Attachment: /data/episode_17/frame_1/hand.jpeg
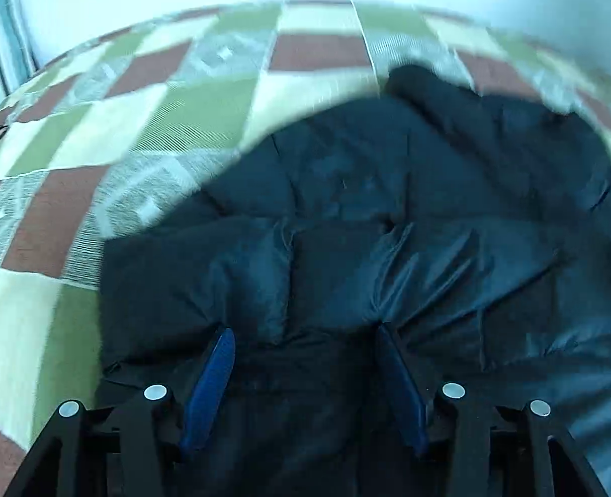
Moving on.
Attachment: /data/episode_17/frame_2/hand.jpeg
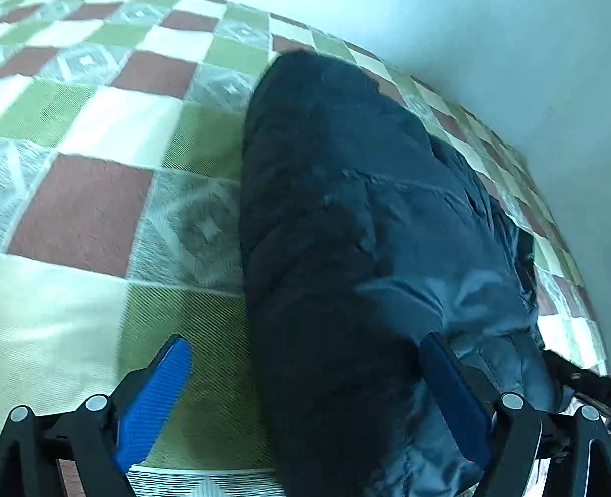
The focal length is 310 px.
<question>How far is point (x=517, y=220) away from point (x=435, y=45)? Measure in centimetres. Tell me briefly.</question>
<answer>The Euclidean distance from point (x=517, y=220) to point (x=435, y=45) measures 53.7 centimetres.</answer>
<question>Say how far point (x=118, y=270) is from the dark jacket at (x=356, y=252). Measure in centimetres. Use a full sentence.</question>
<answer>Measured in 3D, the distance from point (x=118, y=270) to the dark jacket at (x=356, y=252) is 14.2 centimetres.</answer>
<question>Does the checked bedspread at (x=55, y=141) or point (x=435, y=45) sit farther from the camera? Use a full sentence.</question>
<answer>Of the checked bedspread at (x=55, y=141) and point (x=435, y=45), the more distant from the viewpoint is point (x=435, y=45).</answer>
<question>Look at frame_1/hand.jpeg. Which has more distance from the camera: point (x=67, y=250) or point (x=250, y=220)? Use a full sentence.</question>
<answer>Of point (x=250, y=220) and point (x=67, y=250), the more distant from the viewpoint is point (x=67, y=250).</answer>
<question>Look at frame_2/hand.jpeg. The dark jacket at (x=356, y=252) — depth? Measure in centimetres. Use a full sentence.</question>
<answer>The camera is separated from the dark jacket at (x=356, y=252) by 13.8 centimetres.</answer>
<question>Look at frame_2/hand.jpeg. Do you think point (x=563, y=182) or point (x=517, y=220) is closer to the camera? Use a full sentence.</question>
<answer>Checking point (x=563, y=182) against point (x=517, y=220), the one with less depth is point (x=517, y=220).</answer>
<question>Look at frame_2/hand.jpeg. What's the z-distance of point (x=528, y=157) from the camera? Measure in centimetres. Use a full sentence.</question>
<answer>From where the picture was taken, point (x=528, y=157) is about 92.3 centimetres away.</answer>
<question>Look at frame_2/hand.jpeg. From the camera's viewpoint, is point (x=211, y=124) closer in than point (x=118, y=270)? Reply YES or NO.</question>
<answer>NO</answer>
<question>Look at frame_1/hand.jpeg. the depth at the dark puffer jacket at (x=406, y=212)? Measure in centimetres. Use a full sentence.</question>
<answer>The dark puffer jacket at (x=406, y=212) sits 12.5 centimetres from the camera.</answer>
